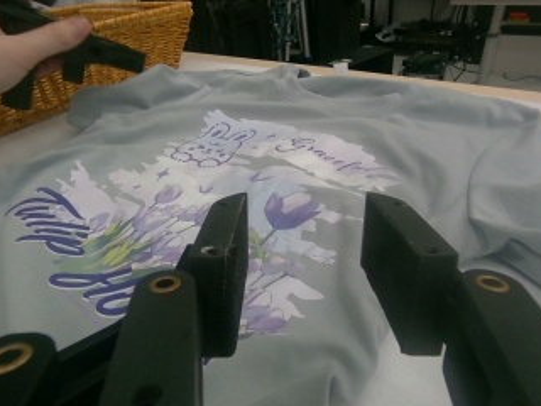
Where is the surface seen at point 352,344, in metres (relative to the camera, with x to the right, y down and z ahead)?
(0.032, 0.056, 0.144)

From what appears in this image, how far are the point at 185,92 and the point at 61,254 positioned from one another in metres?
0.269

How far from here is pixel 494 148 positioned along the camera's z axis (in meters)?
0.275

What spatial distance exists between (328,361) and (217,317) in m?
0.077

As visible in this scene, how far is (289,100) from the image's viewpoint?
37.1cm

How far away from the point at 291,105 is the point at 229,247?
29.6cm

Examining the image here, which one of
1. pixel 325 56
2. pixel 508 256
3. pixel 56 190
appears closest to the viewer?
pixel 508 256

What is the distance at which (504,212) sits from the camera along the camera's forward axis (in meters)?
0.201

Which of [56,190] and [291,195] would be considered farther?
[56,190]

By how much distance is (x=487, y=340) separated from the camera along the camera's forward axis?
0.055 metres

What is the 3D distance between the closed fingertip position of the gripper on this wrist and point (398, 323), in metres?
0.041

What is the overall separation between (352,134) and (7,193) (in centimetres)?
27.5

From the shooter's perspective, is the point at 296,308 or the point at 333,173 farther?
the point at 333,173

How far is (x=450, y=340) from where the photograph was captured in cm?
7.0

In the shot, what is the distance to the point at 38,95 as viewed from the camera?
1.347 feet

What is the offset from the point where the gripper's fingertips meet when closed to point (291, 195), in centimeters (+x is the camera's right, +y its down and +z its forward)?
(0.4, -1.1, 12.8)

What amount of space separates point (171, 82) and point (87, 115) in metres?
0.098

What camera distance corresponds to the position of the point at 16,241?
20.8cm

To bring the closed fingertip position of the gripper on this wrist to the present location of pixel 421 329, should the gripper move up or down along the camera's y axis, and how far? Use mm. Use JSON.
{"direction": "down", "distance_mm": 20}

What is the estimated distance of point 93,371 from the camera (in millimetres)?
62

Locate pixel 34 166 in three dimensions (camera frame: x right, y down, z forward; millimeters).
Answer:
(-184, -28, 287)

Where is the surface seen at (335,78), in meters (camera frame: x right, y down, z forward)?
(0.065, -0.125, 0.368)

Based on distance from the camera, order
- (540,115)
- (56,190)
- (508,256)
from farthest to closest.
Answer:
(540,115), (56,190), (508,256)

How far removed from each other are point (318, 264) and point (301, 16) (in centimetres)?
246.0

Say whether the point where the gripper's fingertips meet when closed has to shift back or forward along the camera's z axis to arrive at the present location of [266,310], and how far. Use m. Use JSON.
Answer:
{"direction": "forward", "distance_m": 0.052}

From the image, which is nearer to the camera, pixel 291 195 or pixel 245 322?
pixel 245 322

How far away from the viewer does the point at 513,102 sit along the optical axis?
306mm
